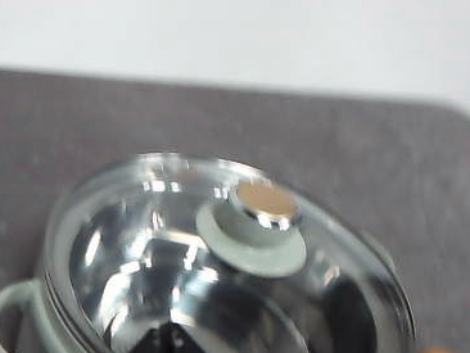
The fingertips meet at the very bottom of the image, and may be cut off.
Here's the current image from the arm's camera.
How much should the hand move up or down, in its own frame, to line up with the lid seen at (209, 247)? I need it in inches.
down 2.3

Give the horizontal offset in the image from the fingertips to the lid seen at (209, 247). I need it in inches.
right 1.0

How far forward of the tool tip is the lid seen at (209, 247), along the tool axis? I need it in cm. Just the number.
19.8

